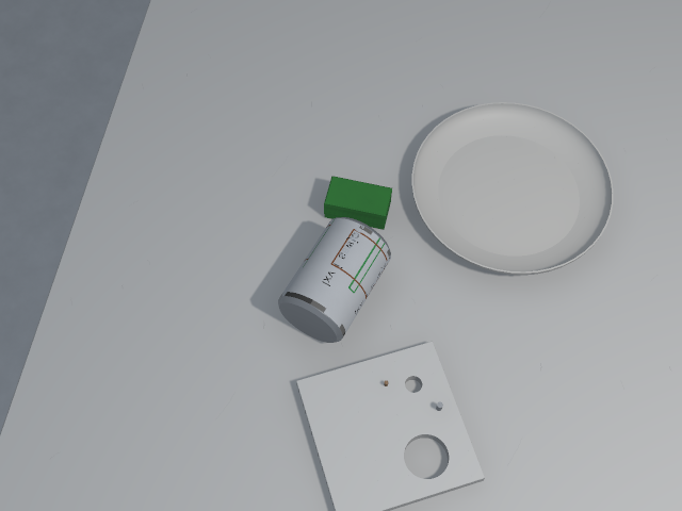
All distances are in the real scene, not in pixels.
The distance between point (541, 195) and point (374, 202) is 19.2 cm.
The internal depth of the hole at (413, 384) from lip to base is 1.1 cm.
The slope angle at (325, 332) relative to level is 90 deg.
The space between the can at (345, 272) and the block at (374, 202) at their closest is 2.6 cm.
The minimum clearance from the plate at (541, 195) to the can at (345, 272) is 5.6 cm.
